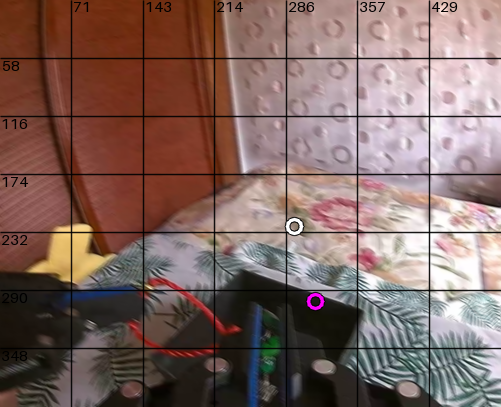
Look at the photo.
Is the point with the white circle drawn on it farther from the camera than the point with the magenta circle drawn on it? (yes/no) yes
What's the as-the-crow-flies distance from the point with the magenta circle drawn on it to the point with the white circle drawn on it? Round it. 75 cm
